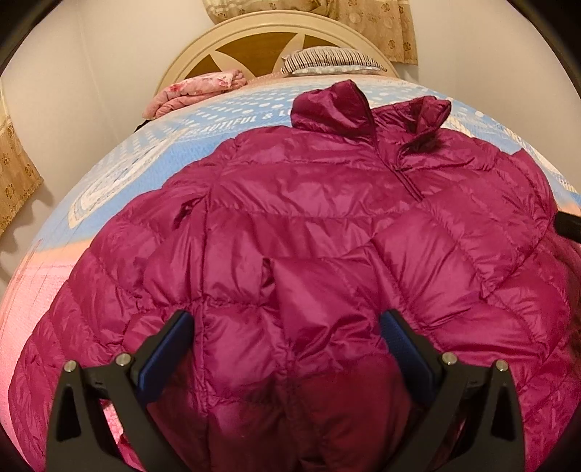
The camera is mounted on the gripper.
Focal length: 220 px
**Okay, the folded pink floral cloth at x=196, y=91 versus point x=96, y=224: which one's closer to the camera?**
point x=96, y=224

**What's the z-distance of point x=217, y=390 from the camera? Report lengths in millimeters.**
84

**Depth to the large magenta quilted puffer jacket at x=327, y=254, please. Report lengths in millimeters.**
125

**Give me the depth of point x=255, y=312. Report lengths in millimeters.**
105

